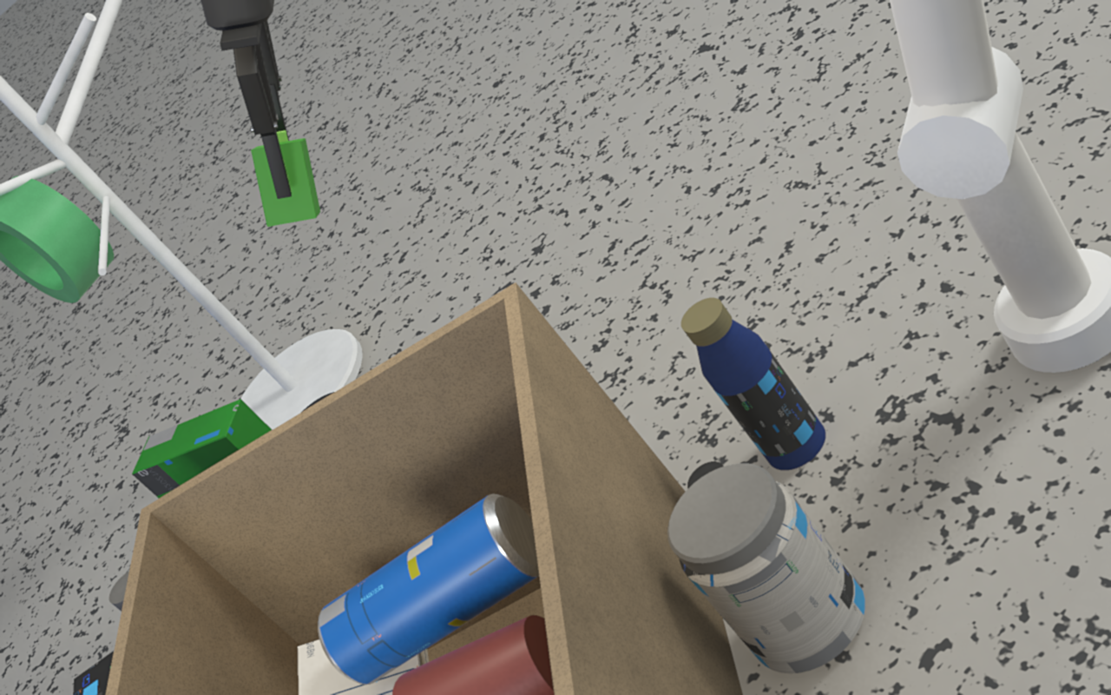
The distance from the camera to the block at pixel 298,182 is 106.9cm.
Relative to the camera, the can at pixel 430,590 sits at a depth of 84.3cm.
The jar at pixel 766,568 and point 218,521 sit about 38.3cm from each other.
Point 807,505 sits 98.3cm from the camera.
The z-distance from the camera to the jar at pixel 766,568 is 83.1cm.
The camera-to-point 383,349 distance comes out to 144.7cm.
